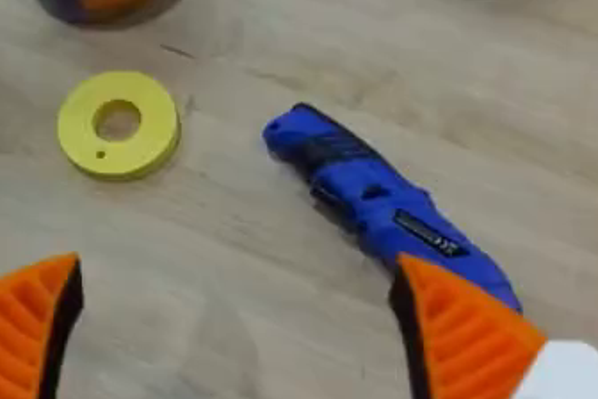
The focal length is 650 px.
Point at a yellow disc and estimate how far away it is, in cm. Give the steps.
Pixel: (113, 161)
Endpoints: (57, 125), (178, 125)
Size in pixels = 178 − 57 = 121 px
Physical size ≈ 9.0 cm
Distance = focal length × physical size ÷ size in pixels = 650 × 9.0 ÷ 121 = 48.3 cm
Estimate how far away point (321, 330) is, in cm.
42.9
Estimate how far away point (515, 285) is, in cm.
43.4
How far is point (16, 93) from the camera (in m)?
0.513
